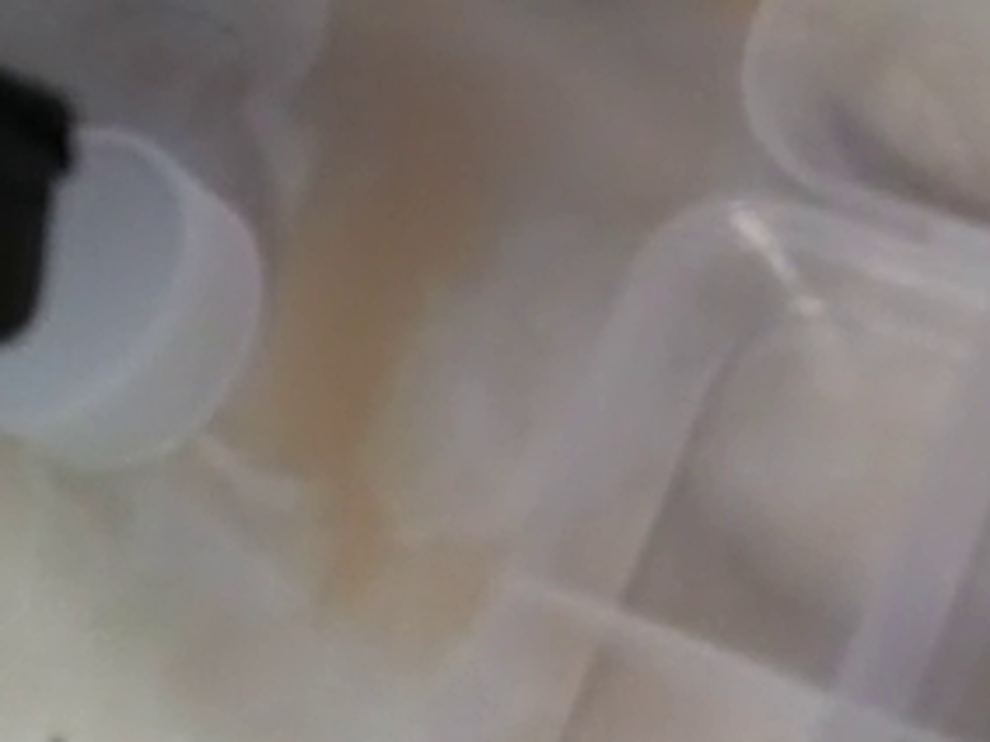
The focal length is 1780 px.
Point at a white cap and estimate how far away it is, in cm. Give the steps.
Location: (138, 341)
Edges: (51, 453), (201, 184)
Size in the image = sqrt((201 - 51)**2 + (453 - 184)**2) = 308 px
Real size ~ 2.7 cm
Depth = focal length * real size / size in the image = 1780 * 2.7 / 308 = 15.6 cm
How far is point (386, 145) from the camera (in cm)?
15.7
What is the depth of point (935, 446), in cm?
13.8
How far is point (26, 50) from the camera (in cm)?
17.2
